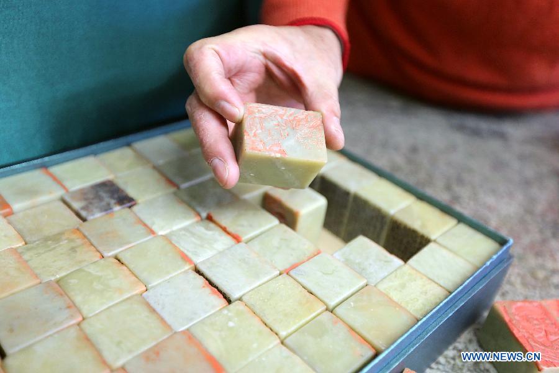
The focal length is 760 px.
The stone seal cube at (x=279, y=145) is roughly 2 inches across.
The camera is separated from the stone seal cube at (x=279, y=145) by 17 inches.
